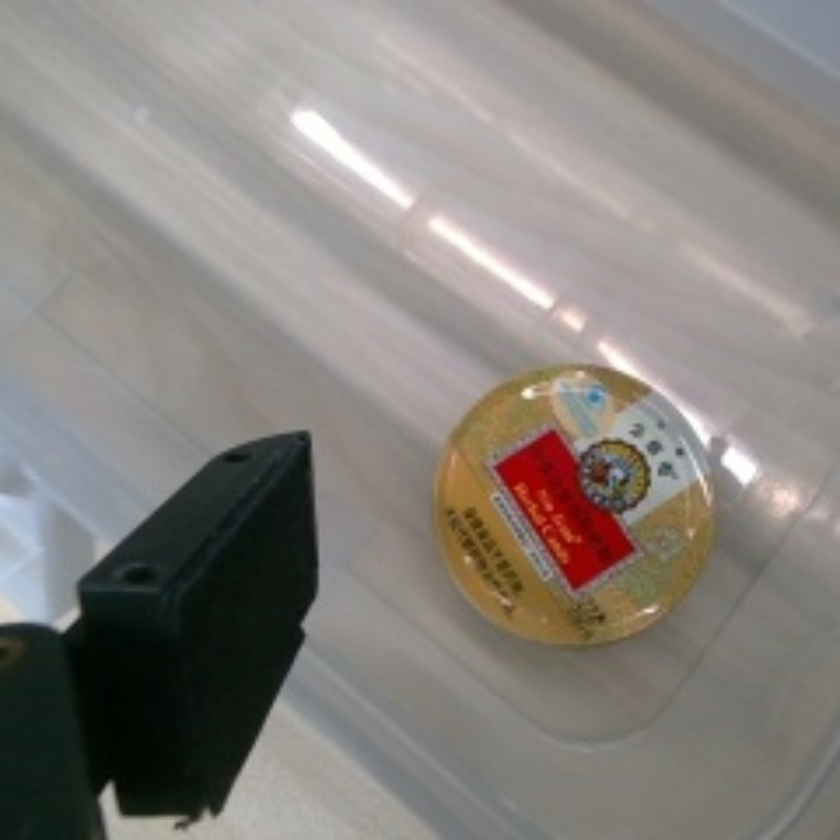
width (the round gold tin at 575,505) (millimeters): 68
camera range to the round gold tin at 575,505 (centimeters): 19
